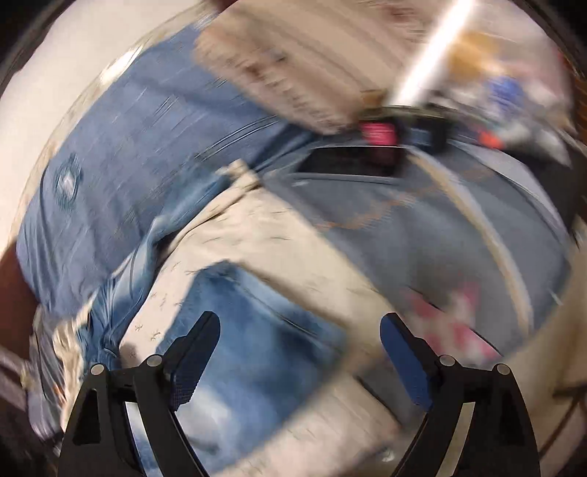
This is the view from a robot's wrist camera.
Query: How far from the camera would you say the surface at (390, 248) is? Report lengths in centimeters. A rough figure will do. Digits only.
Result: 20
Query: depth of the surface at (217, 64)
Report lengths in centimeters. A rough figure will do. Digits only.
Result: 23
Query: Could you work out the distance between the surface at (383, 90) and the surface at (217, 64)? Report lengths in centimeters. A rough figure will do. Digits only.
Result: 25
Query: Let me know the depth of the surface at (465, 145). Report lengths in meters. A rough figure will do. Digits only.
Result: 0.23
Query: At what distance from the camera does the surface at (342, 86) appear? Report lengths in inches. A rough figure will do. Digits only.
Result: 10
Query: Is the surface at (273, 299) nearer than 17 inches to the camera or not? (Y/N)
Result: Y
